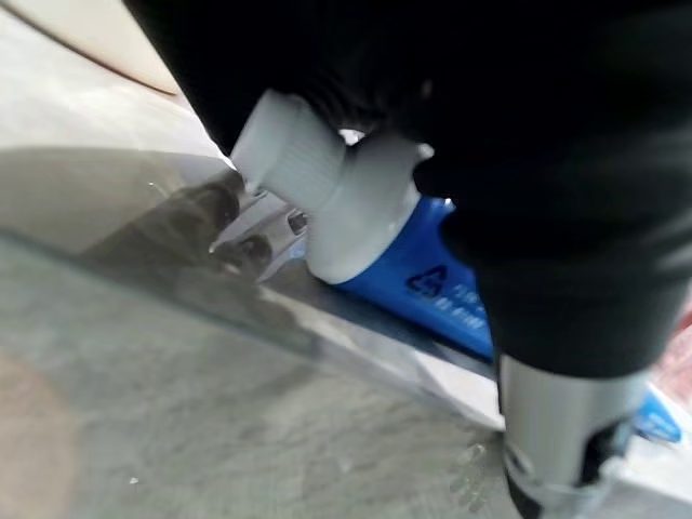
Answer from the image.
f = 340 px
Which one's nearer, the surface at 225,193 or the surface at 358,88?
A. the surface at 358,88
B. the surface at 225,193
A
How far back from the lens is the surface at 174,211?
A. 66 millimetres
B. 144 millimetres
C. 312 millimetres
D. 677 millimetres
B
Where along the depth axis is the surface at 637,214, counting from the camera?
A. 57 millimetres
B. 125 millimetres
A
